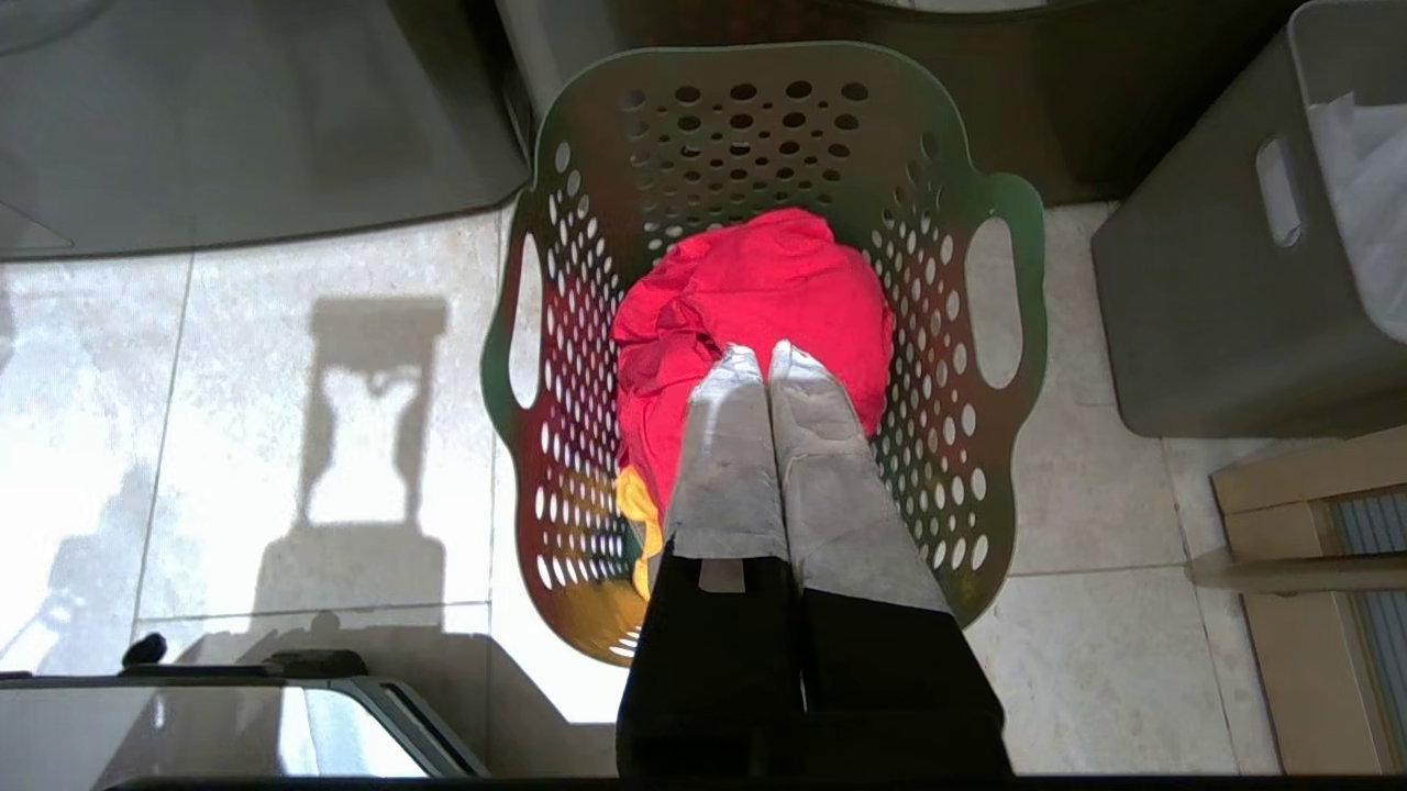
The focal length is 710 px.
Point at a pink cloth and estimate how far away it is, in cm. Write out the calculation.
Location: (754, 283)
Edge pixels: (616, 397), (884, 297)
Size in the image = √((884 − 616)² + (397 − 297)²) = 286 px
Actual size ≈ 23.4 cm
Depth = focal length × actual size / size in the image = 710 × 23.4 / 286 = 58.1 cm
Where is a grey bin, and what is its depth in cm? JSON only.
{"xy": [1253, 349], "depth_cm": 52.0}
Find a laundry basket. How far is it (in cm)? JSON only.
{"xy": [696, 138], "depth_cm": 54.1}
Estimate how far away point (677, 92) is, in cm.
50.3
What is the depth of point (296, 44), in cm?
51.7
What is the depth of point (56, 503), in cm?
68.5
